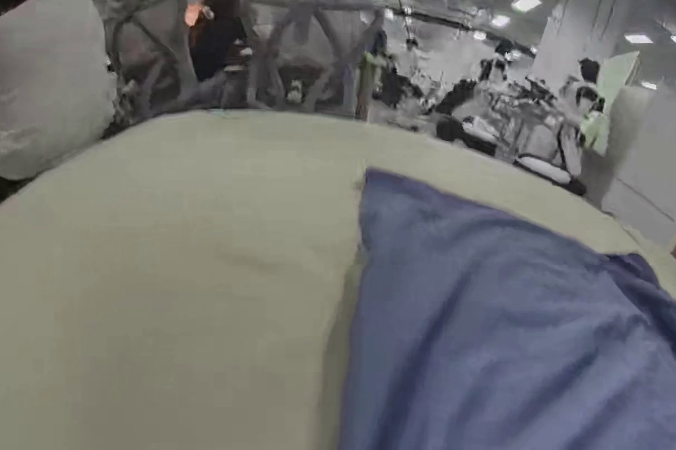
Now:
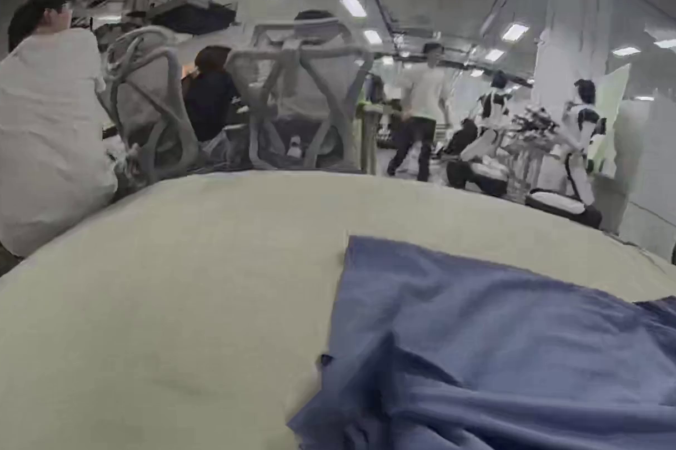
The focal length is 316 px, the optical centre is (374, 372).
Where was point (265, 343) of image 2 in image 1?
[312, 235]
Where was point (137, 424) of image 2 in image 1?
[206, 284]
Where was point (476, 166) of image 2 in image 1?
[467, 125]
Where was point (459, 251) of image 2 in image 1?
[458, 192]
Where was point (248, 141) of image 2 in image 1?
[246, 83]
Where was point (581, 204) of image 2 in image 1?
[567, 174]
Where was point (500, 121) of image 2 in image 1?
[498, 85]
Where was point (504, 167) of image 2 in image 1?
[495, 130]
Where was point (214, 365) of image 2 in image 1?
[271, 246]
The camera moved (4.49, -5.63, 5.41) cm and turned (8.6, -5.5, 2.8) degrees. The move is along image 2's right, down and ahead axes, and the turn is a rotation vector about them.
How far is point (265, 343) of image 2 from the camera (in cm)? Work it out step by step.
Same point in image 1: (312, 235)
Lens distortion: too large to triangulate
Depth ≈ 21.8 cm
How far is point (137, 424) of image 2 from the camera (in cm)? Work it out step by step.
Same point in image 1: (206, 284)
Lens distortion: too large to triangulate
Depth ≈ 15.4 cm
